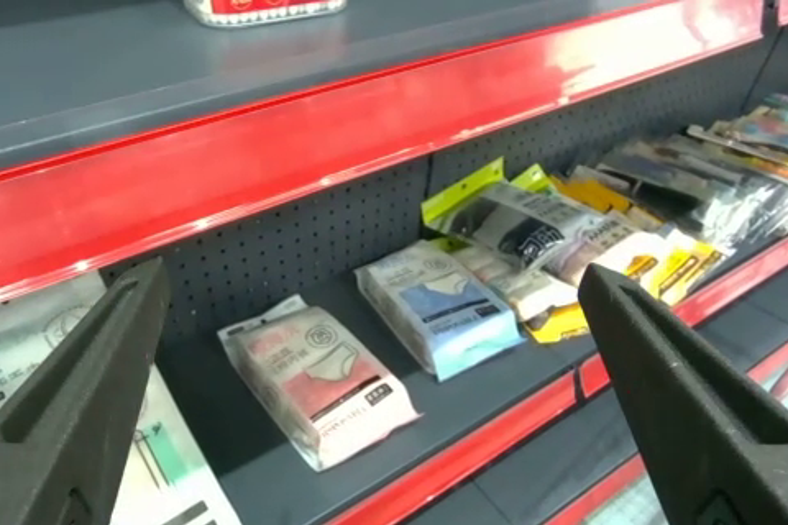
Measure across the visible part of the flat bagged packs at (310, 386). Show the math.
Actual span ≈ 13.0 cm
Endpoints: (271, 417), (365, 346)
Apparent span = √((365 - 271)² + (417 - 346)²) = 118 px
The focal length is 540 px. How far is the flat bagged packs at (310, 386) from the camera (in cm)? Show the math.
Distance from the camera = focal length × actual span / apparent span = 540 × 13.0 / 118 = 59.5 cm
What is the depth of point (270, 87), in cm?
22.3
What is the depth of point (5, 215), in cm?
19.2
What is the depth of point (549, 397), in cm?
63.9
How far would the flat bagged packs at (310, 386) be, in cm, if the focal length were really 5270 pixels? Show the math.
Distance from the camera = focal length × actual span / apparent span = 5270 × 13.0 / 118 = 580.6 cm
